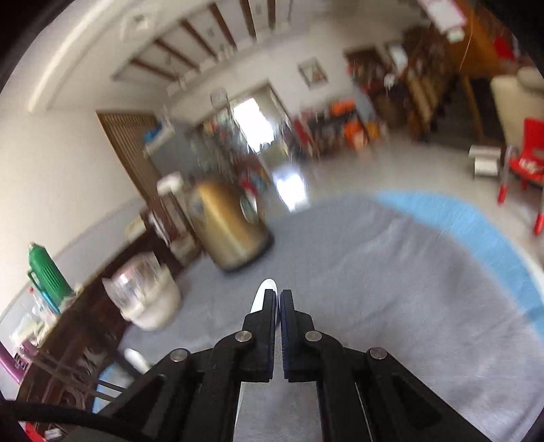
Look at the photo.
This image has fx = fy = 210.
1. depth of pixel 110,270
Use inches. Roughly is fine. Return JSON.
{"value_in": 22}
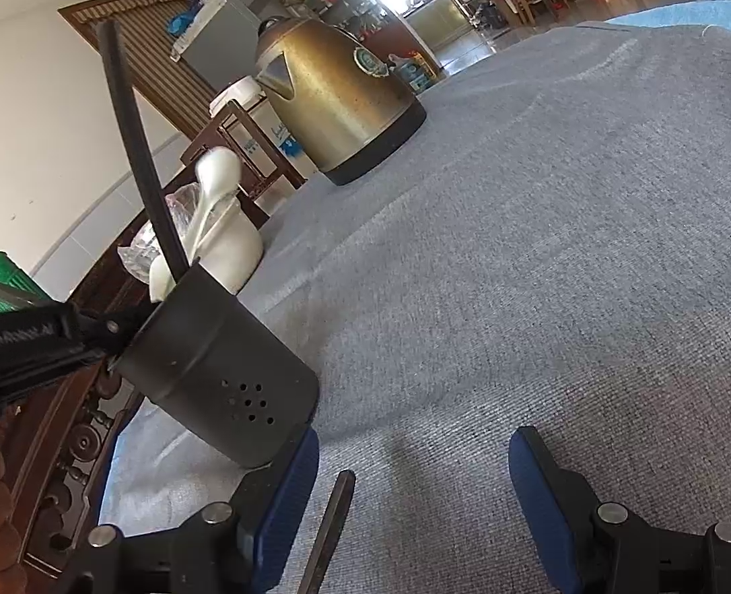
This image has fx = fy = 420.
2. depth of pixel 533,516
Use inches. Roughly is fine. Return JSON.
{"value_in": 3}
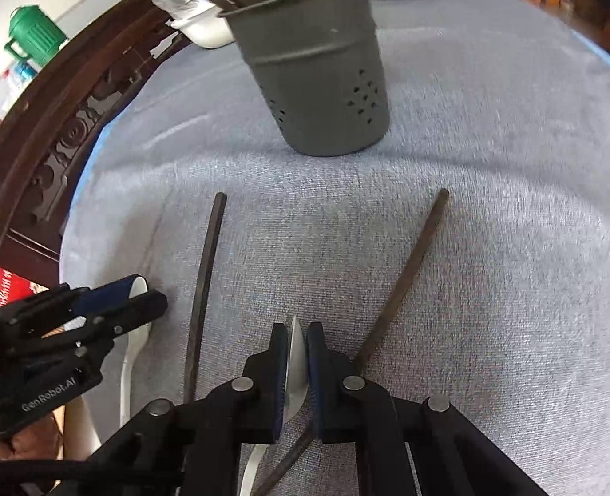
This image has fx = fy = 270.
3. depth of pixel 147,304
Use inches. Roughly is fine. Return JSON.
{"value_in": 6}
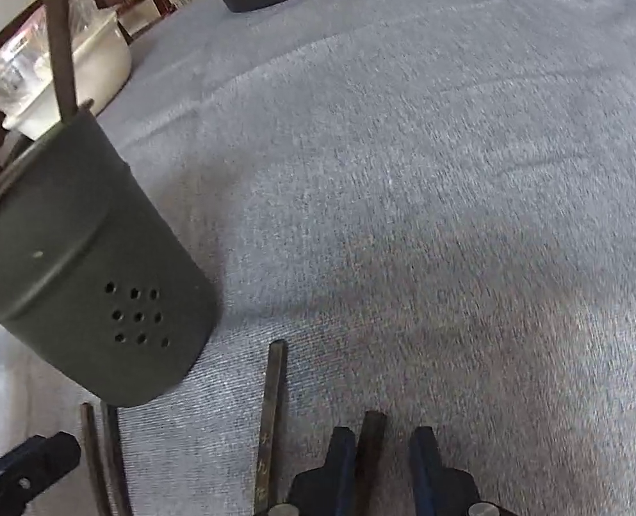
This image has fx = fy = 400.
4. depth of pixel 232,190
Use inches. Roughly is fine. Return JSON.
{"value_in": 8}
